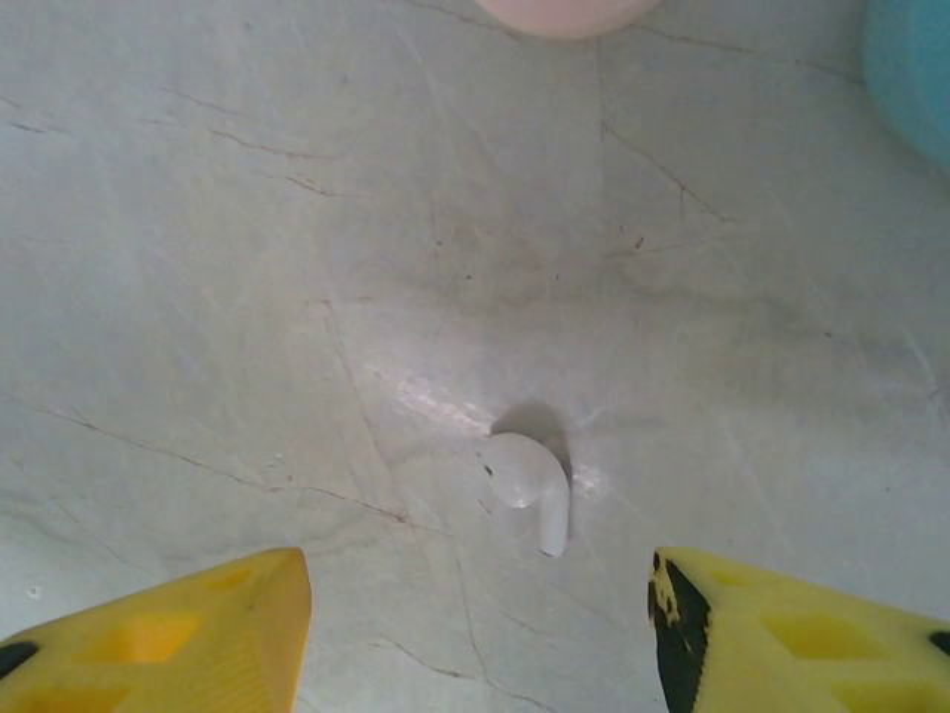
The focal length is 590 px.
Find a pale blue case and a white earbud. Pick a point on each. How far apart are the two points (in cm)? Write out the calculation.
Pale blue case: pixel (913, 67), depth ~ 6.8 cm
White earbud: pixel (532, 479), depth ~ 13.2 cm
Difference in the image plane ~ 7.2 cm
Depth difference = 13.2 - 6.8 = 6.4 cm
Total distance = sqrt(difference in the image plane**2 + depth difference**2) = sqrt(7.2**2 + 6.4**2) = 9.6 cm
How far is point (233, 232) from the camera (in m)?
0.129
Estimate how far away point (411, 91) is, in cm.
10.7
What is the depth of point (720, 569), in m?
0.080
